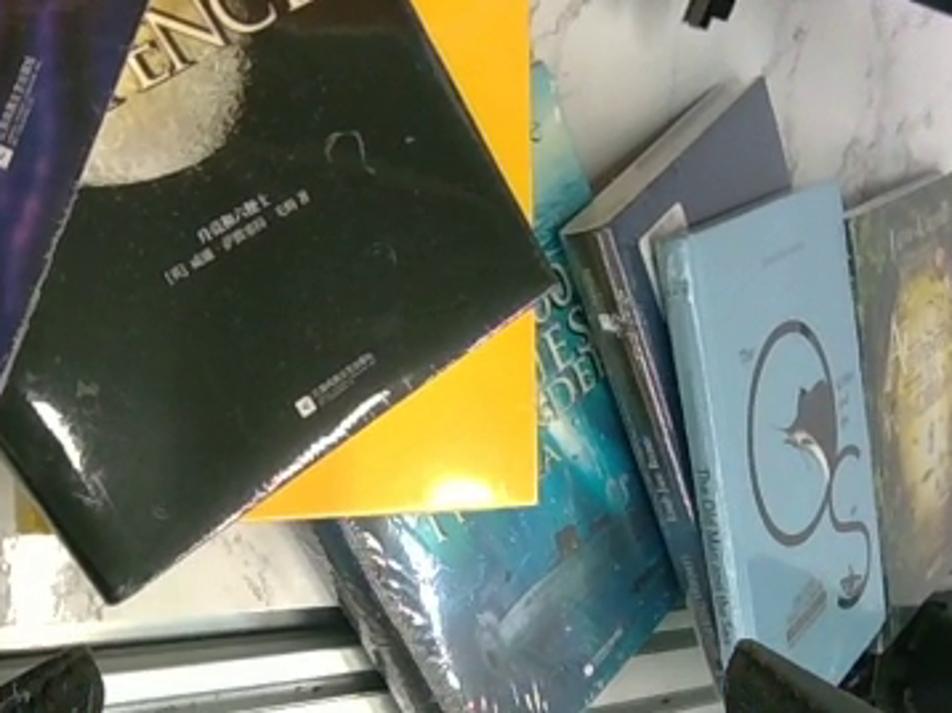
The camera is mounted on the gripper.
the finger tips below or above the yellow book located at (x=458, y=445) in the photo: below
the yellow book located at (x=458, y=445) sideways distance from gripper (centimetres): 1.4 to the right
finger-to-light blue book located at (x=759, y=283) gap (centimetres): 29.1
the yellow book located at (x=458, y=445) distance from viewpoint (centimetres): 30.6
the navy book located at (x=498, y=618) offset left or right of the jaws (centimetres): 3.1 to the right
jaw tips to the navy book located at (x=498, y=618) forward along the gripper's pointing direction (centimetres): 12.5
